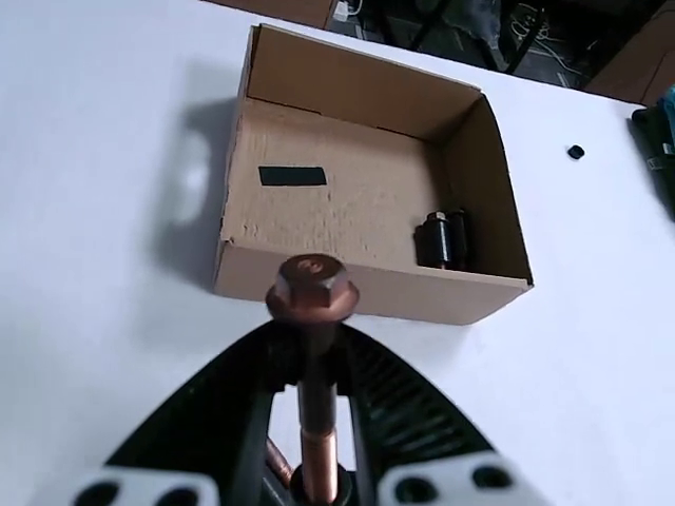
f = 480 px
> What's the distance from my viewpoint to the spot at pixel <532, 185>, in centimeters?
47 centimeters
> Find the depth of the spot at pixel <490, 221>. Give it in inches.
14 inches
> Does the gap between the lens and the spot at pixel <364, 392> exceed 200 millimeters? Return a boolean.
false
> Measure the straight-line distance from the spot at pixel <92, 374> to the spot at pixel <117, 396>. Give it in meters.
0.02 meters
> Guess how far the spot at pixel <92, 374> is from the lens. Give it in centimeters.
26 centimeters
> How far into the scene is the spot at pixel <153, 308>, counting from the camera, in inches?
11 inches
